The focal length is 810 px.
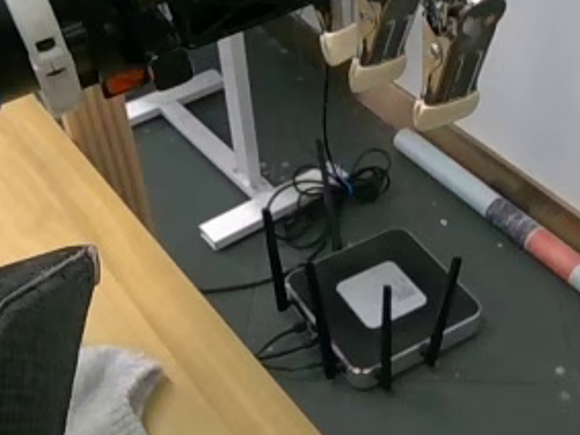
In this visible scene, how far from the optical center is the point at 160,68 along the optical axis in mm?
228

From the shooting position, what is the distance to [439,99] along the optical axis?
231mm

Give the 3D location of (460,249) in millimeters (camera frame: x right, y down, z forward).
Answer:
(278, 50, 1298)

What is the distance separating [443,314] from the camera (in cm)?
105.7

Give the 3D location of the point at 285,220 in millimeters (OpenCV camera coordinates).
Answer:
(-5, 3, 1384)

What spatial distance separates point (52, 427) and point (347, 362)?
1039mm

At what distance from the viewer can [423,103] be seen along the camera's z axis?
0.235 m

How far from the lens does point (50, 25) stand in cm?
21.0

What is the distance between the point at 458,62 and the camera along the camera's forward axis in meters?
0.222

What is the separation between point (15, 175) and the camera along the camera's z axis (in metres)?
0.564

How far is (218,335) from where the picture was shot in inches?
16.70

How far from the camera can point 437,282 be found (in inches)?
47.53

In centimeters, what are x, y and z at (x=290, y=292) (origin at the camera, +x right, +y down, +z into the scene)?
(0.2, 11.2, 122.4)

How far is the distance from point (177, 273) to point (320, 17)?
0.796ft
